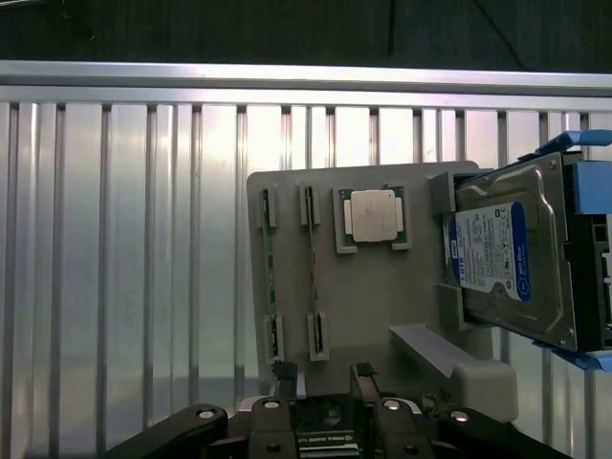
Prompt: Give me the range from the camera to the spot at (231, 197). Measure in metres. Answer in JSON.
Response: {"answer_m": 0.331}

Prompt: Give me the range from the camera to the spot at (251, 256). Measure in metres. Answer in JSON.
Response: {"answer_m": 0.325}

Prompt: Give me the range from the camera to the spot at (192, 145). Measure in metres. Answer in JSON.
Response: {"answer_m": 0.332}

Prompt: Give me the range from the camera to the spot at (521, 166). Measure in metres. Answer in JSON.
Response: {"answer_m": 0.215}

Prompt: Give me the range from the camera to the spot at (34, 65). Measure in metres. Answer in JSON.
Response: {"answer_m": 0.323}

